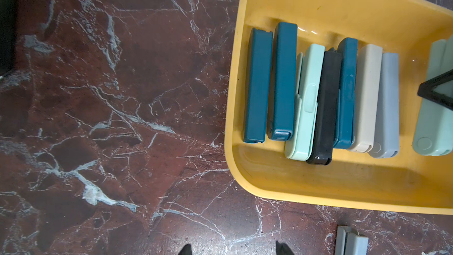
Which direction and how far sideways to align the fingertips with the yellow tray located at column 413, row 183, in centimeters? right by 29.8 cm
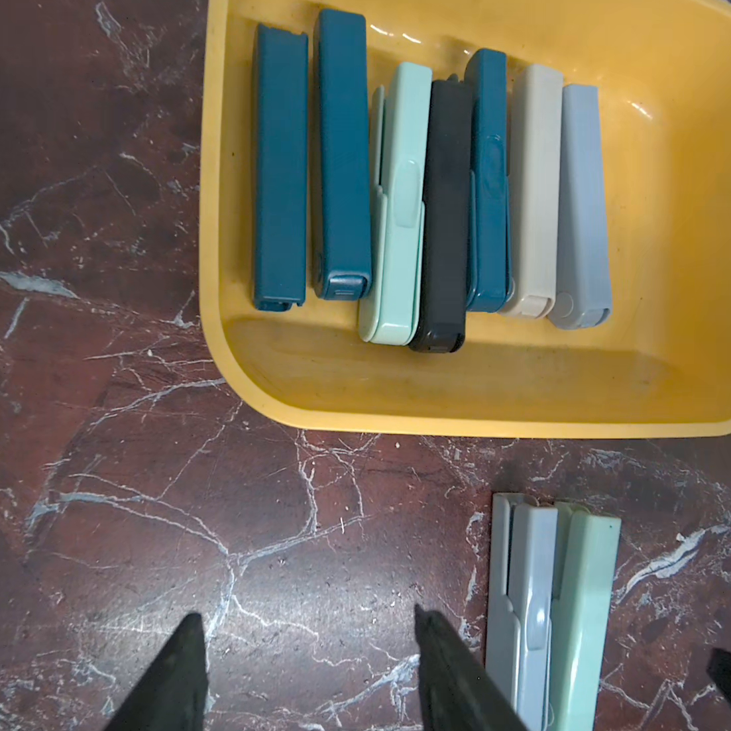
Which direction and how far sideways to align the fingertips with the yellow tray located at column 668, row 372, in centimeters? right by 26.3 cm
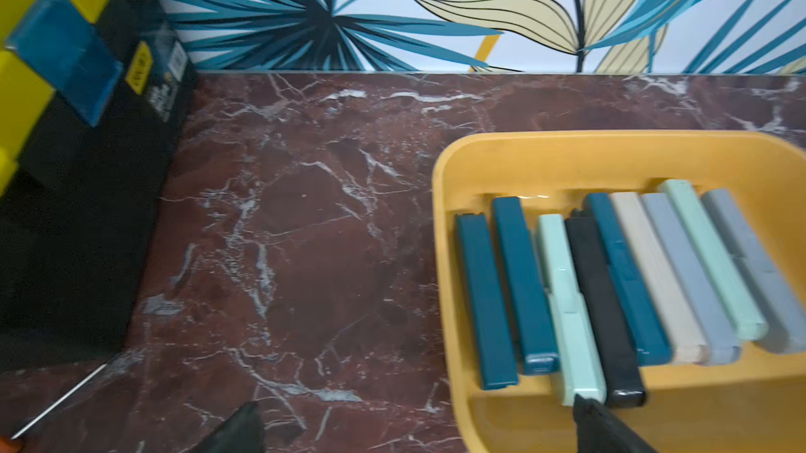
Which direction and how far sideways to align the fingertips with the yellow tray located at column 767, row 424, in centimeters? right by 27.4 cm
